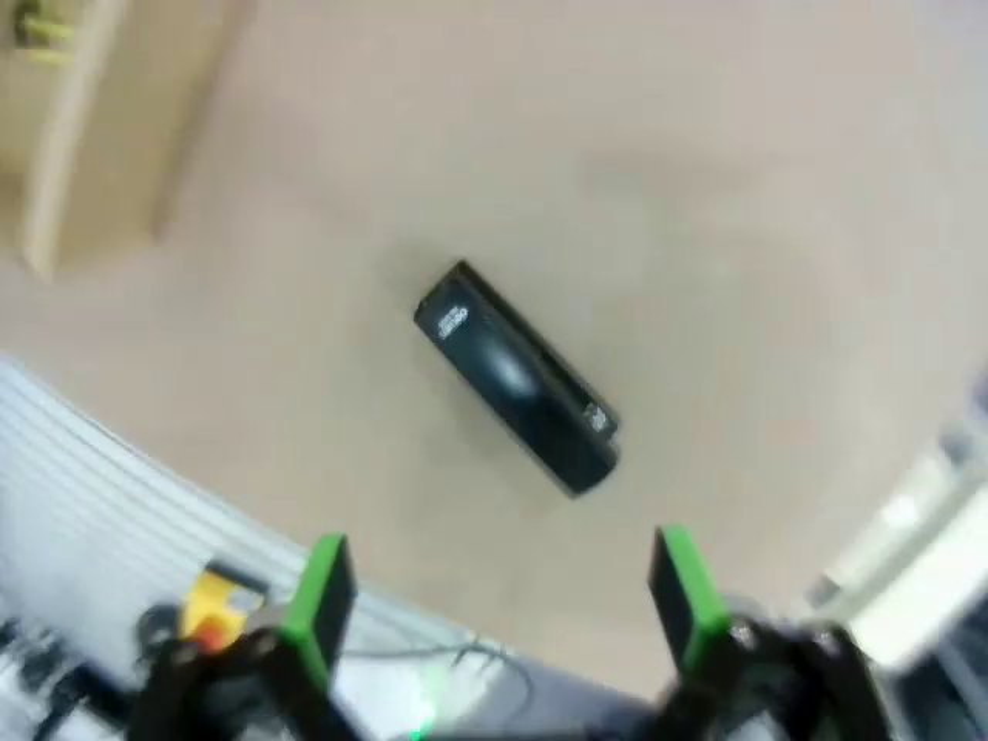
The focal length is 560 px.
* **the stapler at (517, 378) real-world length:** 115 mm.
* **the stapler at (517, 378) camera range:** 242 mm.
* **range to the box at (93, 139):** 177 mm.
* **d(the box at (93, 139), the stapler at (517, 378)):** 215 mm.
